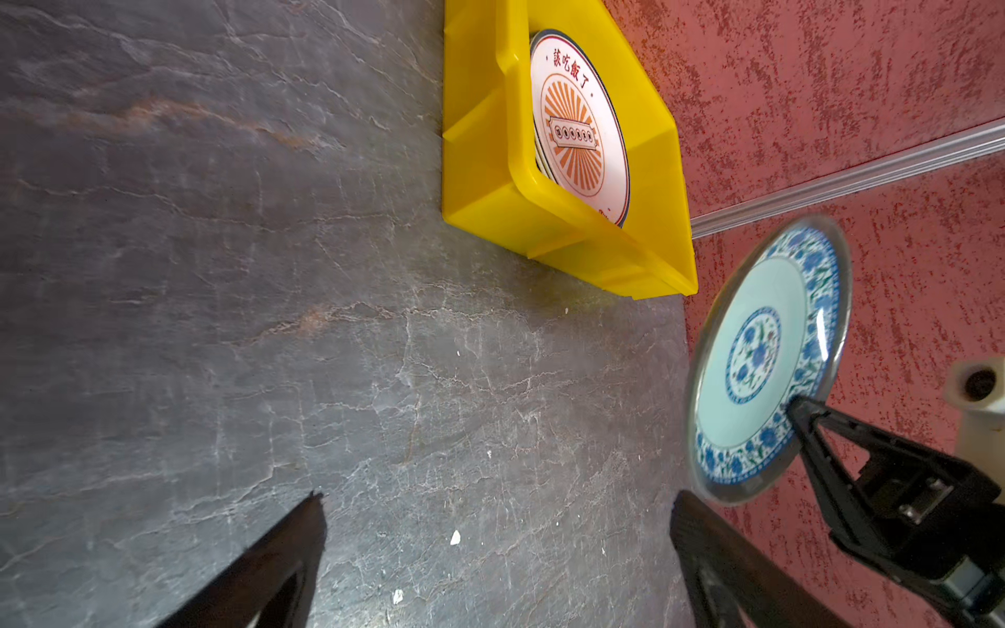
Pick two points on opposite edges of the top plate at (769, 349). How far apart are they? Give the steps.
Physical span ≈ 15.2 cm
Edges: (720, 501), (813, 216)
Apparent span = √((813 - 720)² + (501 - 216)²) = 300 px
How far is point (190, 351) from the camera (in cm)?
16.1
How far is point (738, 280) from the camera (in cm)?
16.8
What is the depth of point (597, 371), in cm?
43.4
